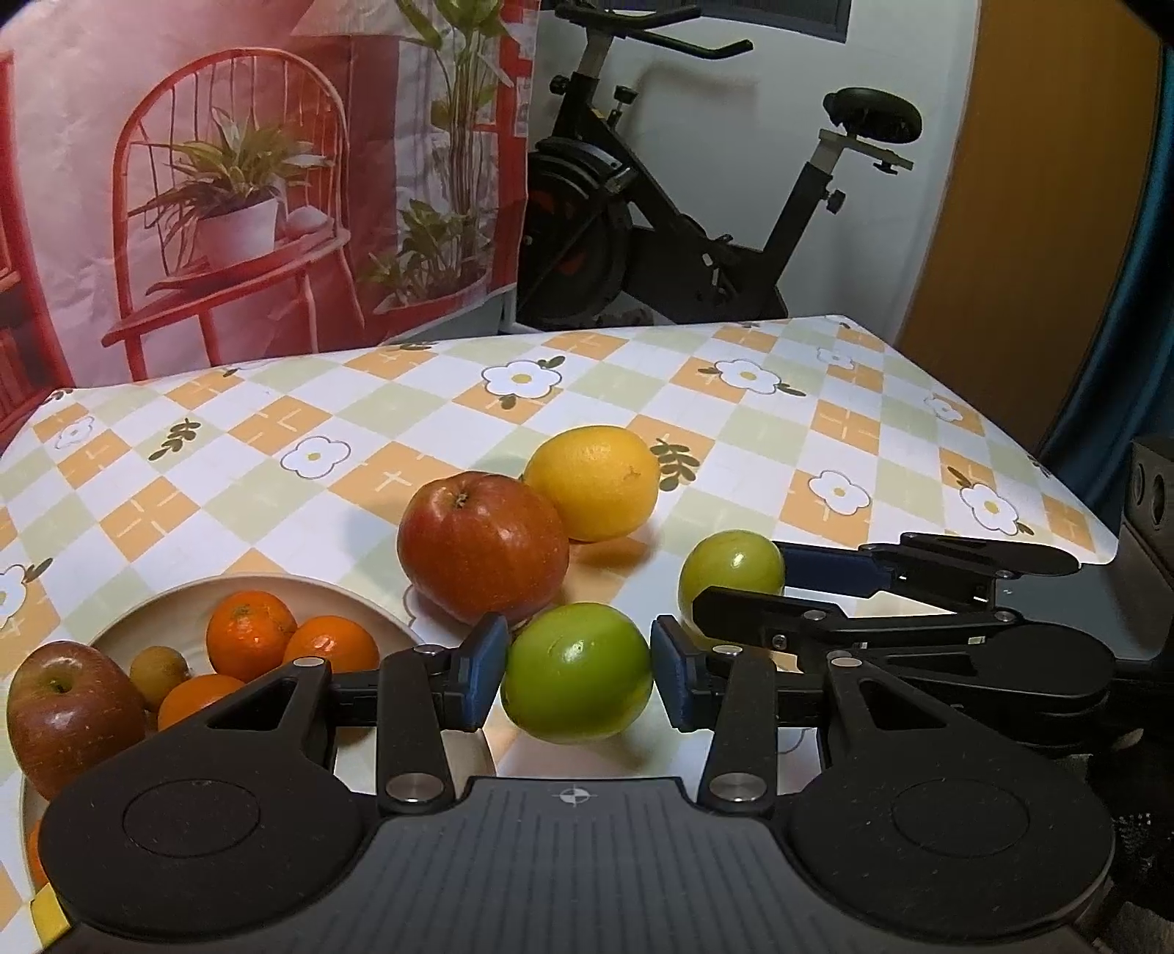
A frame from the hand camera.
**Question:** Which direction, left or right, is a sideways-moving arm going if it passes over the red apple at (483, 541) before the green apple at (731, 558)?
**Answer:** right

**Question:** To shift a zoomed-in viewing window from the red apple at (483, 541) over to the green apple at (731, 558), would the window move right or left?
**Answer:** right

